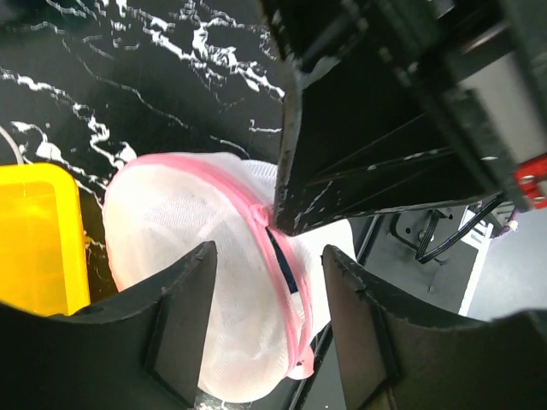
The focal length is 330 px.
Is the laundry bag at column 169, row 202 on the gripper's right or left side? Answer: left
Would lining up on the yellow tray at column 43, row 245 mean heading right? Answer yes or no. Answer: no
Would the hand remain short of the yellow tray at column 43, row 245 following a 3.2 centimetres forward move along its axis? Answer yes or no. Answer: yes
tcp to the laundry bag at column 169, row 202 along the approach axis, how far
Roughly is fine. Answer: ~3 centimetres
